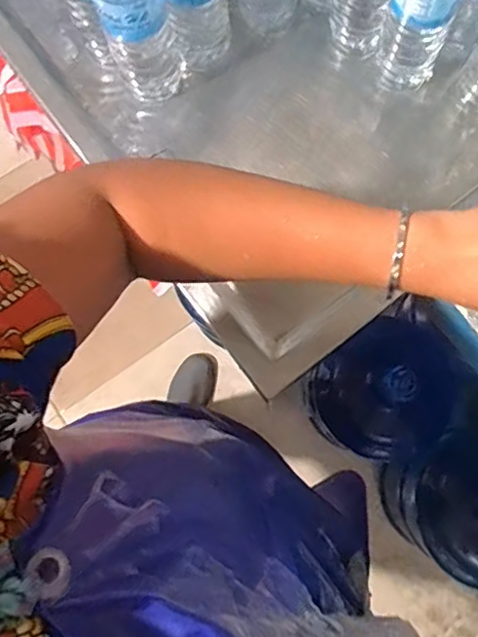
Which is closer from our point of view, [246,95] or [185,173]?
[185,173]

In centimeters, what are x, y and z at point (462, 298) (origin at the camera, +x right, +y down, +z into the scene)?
(13.5, -1.3, 34.3)

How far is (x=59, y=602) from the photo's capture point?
8.75 inches

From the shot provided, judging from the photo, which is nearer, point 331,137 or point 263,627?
point 263,627

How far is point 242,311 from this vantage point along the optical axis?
55.7cm

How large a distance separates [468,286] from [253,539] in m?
0.19

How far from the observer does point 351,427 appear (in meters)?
1.09

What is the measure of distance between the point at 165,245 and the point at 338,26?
386 mm

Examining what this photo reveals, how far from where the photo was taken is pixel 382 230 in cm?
34.5

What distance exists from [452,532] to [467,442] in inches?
6.23

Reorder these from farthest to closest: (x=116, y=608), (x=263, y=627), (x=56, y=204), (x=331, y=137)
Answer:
(x=331, y=137)
(x=56, y=204)
(x=263, y=627)
(x=116, y=608)

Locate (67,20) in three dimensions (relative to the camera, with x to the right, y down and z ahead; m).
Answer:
(-0.189, -0.330, 0.634)

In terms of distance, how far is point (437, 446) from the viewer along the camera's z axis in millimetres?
1038

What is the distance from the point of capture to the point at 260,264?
1.183ft

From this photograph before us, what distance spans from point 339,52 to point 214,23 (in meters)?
0.14

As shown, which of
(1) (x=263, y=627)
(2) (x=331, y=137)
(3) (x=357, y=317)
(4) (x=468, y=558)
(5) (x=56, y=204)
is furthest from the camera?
(4) (x=468, y=558)

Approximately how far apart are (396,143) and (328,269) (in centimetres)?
35.5

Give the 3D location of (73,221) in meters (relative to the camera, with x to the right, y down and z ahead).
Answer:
(-0.090, -0.054, 0.324)

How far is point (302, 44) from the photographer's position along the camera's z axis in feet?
1.97

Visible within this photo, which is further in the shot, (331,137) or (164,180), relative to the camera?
(331,137)

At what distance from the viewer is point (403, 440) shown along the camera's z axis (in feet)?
3.48

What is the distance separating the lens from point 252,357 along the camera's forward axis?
551 millimetres

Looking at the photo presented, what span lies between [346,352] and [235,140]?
56.7 cm
